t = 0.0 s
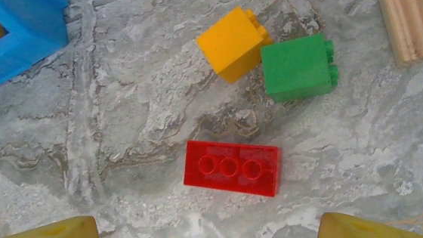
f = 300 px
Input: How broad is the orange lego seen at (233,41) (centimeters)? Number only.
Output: 4.4
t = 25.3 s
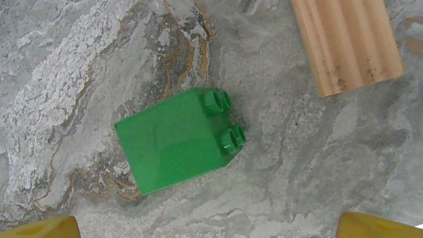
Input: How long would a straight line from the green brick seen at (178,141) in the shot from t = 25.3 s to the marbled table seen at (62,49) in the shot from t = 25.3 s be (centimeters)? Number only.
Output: 9.9
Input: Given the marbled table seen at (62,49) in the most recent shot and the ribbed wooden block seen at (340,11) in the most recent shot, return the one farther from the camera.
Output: marbled table
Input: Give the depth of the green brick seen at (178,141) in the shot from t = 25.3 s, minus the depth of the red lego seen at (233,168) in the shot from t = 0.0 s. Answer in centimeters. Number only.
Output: -9.4
